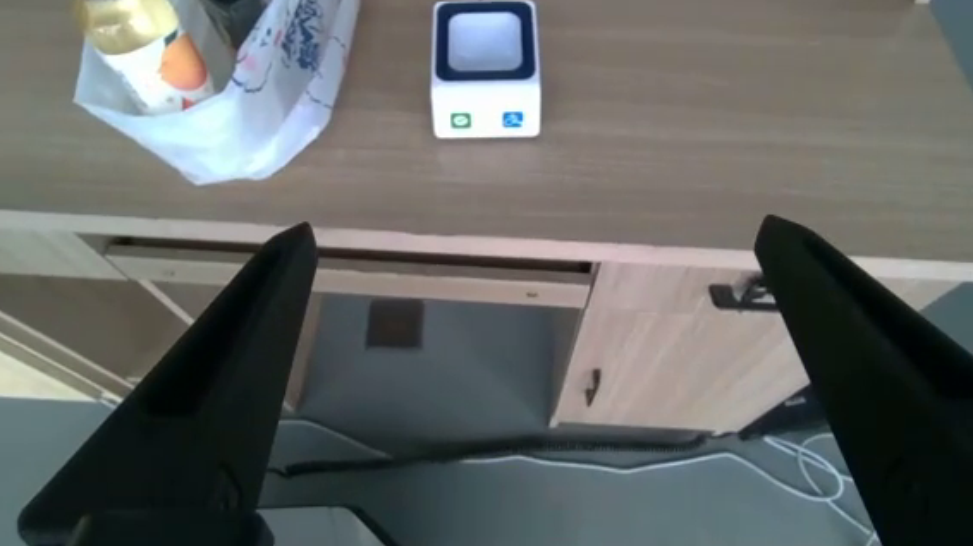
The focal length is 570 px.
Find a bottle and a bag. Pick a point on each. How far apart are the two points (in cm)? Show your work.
Bottle: at (126, 18), depth ≈ 39.7 cm
Bag: at (241, 133), depth ≈ 42.7 cm
Difference across the image ≈ 10.2 cm
Depth difference = 42.7 − 39.7 = 3.0 cm
Distance = √(difference across the image² + depth difference²) = √(10.2² + 3.0²) = 10.6 cm
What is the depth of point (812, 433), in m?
1.075
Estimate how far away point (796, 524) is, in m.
0.989
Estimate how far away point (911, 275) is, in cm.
46.7
